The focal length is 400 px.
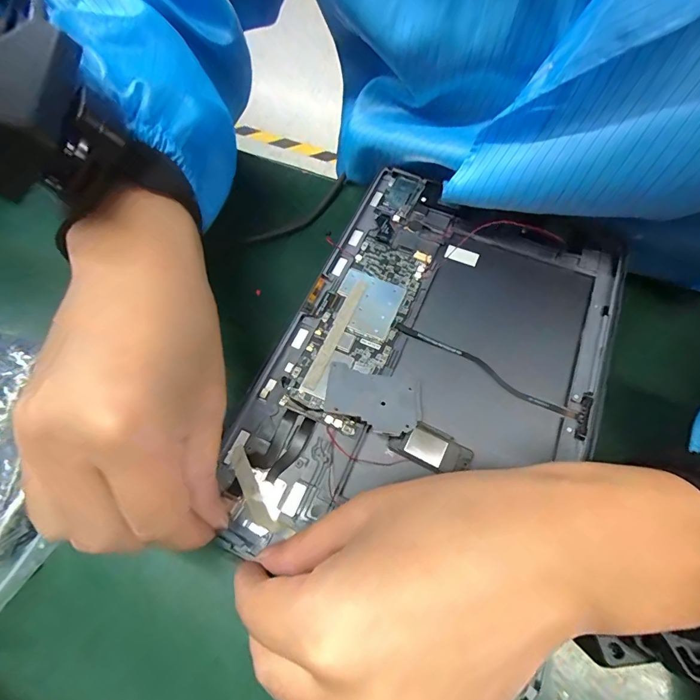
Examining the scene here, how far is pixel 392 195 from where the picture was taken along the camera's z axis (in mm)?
274

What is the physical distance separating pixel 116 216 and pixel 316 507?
15.5 cm

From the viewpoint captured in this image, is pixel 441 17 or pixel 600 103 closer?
pixel 600 103

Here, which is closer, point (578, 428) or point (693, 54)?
point (693, 54)

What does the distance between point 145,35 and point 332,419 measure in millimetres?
214

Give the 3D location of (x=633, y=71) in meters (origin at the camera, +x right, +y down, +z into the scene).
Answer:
(0.121, -0.119, 0.170)

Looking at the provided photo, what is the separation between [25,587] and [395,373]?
0.214m

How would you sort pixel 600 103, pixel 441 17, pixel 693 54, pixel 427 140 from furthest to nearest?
pixel 427 140, pixel 441 17, pixel 600 103, pixel 693 54

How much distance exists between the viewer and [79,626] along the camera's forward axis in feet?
0.646

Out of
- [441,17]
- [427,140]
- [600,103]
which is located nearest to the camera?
[600,103]

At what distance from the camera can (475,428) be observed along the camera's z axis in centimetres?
21.9

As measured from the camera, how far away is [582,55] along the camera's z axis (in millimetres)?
160

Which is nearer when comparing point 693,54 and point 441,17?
point 693,54

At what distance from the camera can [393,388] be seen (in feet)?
0.698

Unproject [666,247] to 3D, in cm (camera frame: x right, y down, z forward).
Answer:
(19.3, -6.2, 24.3)

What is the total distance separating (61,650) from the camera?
0.630 ft

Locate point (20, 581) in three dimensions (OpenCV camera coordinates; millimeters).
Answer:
(-163, 114, 197)

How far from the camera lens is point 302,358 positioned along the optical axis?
22.4cm

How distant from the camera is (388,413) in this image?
0.666 feet

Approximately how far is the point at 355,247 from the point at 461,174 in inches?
2.97

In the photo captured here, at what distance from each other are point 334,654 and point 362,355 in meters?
0.142

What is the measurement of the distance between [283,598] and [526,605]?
0.070 metres

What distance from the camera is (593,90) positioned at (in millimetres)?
181
